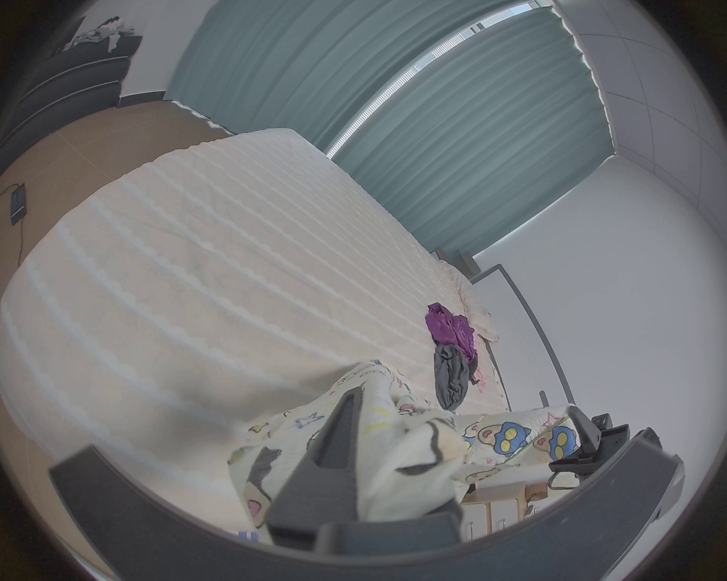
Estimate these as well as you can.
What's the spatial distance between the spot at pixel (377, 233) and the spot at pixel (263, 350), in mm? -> 746
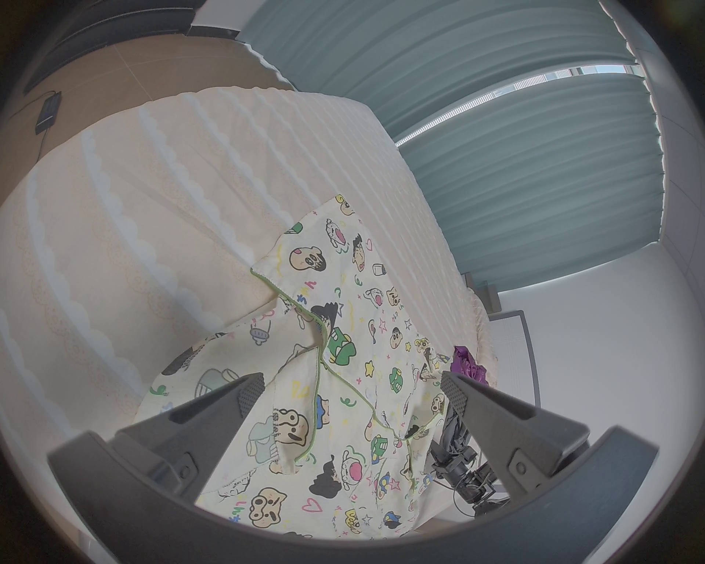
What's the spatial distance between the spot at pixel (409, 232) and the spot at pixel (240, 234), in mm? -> 515
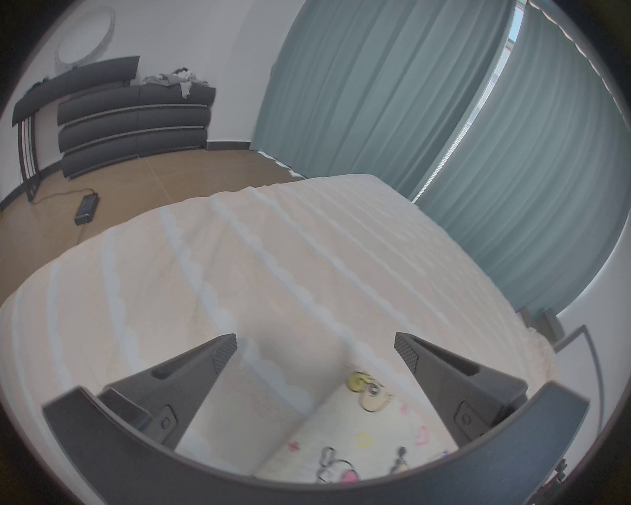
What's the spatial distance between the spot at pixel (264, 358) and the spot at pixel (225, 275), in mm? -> 83
